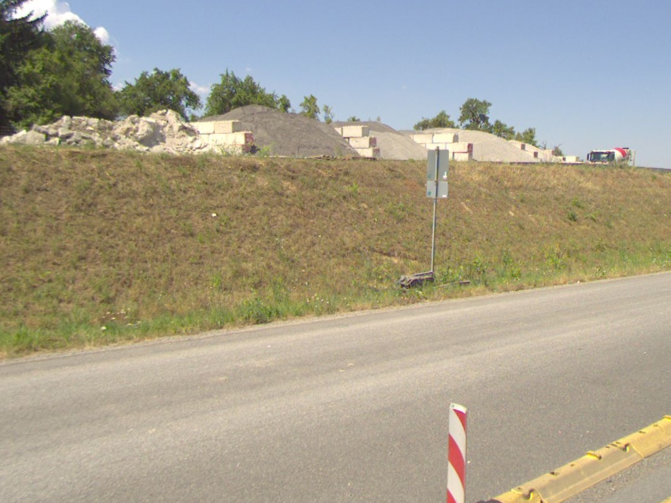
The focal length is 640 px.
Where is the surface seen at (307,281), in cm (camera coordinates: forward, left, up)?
(1272, 54, -56)

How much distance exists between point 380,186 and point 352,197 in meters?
1.53

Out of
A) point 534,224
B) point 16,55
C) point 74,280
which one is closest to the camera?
point 74,280

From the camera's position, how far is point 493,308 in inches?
375

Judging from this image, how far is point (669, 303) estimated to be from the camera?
985cm

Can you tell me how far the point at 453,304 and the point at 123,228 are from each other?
20.7 ft

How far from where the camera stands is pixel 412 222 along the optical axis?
16.8 m

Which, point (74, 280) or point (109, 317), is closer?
point (109, 317)

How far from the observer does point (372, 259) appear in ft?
43.9

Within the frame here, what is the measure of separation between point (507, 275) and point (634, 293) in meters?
3.68

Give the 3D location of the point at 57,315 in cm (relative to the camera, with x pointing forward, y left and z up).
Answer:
(911, 383, -84)

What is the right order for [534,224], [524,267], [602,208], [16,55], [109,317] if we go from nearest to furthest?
[109,317]
[524,267]
[534,224]
[602,208]
[16,55]

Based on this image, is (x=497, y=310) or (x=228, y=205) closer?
(x=497, y=310)

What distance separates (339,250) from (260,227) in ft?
5.90

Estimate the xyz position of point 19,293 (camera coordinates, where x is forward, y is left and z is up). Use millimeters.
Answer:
(9805, 4682, -587)

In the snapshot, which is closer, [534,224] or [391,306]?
[391,306]

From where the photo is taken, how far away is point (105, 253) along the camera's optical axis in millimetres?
11363

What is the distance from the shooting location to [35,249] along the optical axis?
10.9 m

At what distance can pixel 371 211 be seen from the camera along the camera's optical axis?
16.3 metres

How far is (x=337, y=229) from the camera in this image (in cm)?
1509

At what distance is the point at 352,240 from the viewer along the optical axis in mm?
14775

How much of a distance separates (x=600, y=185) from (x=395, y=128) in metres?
20.0

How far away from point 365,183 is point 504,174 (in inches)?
295
